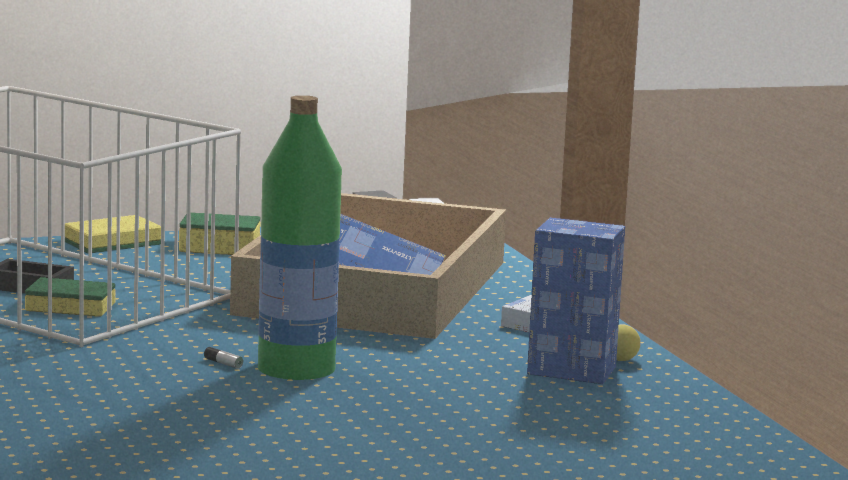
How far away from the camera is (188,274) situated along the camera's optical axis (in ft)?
8.463

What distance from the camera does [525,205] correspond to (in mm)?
6087

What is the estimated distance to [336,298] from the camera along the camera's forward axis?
2.372 meters

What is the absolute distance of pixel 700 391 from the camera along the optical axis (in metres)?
2.380

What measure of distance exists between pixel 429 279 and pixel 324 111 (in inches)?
34.98

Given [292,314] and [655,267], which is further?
[655,267]

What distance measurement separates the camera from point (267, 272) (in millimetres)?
2344

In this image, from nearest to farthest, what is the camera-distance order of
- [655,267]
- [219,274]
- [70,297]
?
[70,297] → [219,274] → [655,267]

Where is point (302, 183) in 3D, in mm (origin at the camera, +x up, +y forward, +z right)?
(62, 2304, -132)

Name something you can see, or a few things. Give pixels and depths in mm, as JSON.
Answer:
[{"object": "battery", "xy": [223, 357], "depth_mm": 2393}]

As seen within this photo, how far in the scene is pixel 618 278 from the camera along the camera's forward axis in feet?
7.891

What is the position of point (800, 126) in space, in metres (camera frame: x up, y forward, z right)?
(0.399, 7.441, 1.324)

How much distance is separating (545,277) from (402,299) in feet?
0.735

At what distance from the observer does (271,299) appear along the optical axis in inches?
92.37

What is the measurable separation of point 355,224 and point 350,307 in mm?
132

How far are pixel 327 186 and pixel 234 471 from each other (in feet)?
1.258

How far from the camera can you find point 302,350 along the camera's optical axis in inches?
92.56

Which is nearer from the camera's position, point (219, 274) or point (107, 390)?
point (107, 390)
